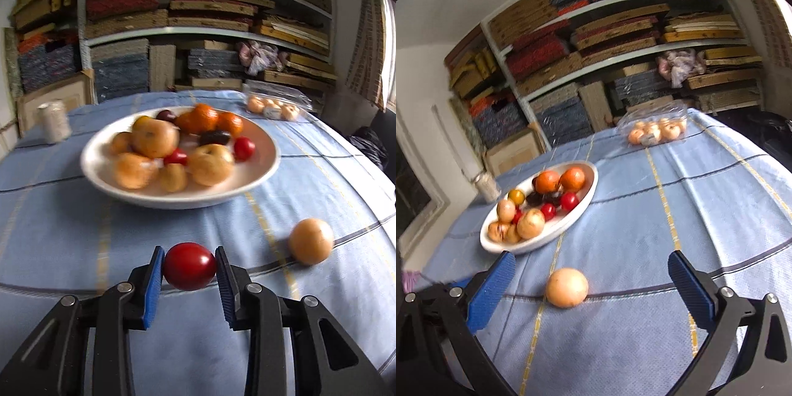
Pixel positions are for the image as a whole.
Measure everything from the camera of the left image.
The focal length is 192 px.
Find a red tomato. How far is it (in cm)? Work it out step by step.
Position in the image: (189, 268)
Opposite edges: (184, 291), (195, 242)
Size in the image = √((195 - 184)² + (291 - 242)²) = 50 px
Physical size ≈ 3.0 cm
Depth = focal length × physical size / size in the image = 192 × 3.0 / 50 = 11.5 cm
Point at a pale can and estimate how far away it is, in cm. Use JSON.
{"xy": [53, 124], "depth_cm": 29.6}
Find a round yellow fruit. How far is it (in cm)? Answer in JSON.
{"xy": [311, 241], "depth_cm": 13.8}
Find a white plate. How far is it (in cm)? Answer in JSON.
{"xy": [266, 175], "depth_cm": 17.7}
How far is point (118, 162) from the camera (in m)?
0.177
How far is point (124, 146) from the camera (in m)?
0.240
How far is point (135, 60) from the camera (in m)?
0.972
